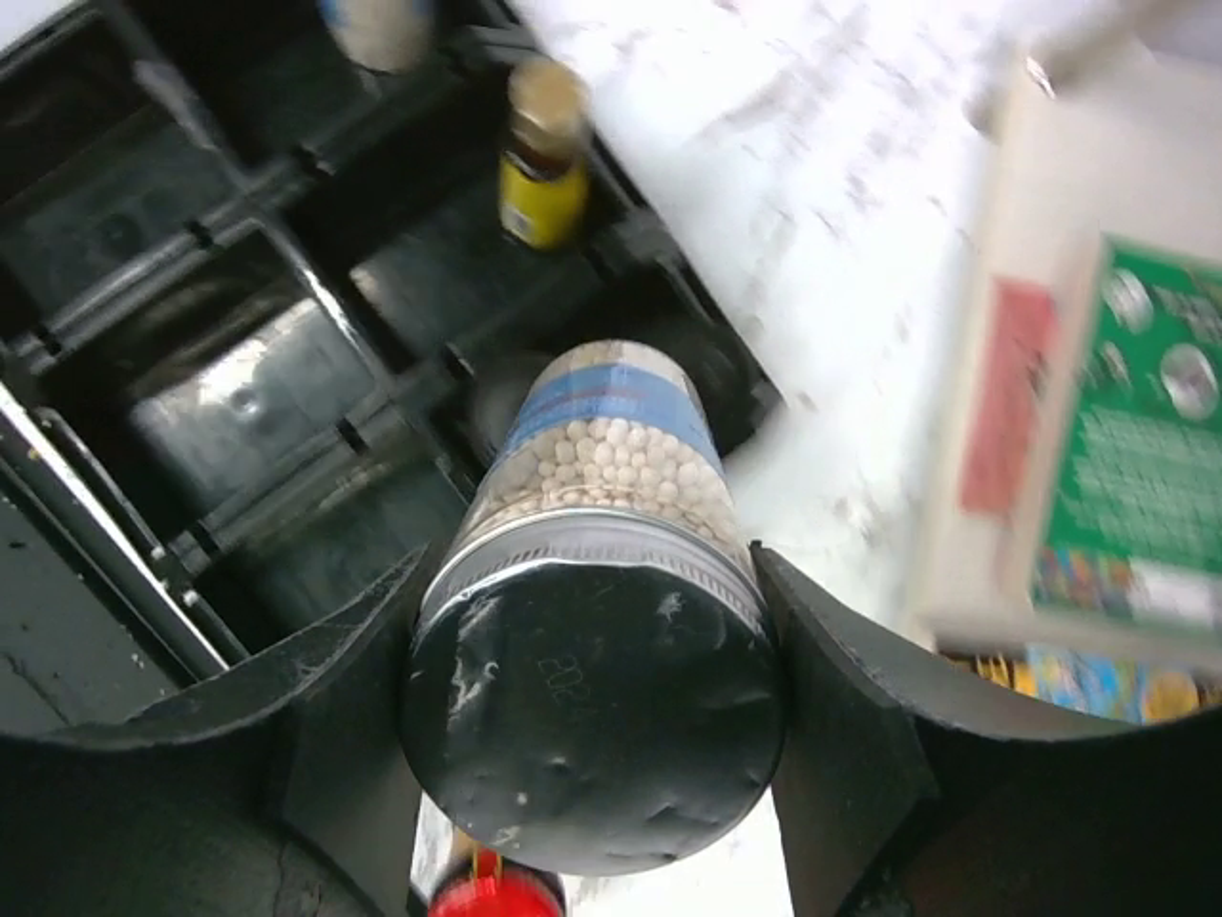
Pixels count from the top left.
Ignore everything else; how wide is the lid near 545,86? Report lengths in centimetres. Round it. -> 3 centimetres
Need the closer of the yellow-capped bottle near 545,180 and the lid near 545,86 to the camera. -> The lid
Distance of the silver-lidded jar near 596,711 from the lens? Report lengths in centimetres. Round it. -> 10 centimetres
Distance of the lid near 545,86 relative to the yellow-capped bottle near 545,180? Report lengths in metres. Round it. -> 0.05 metres
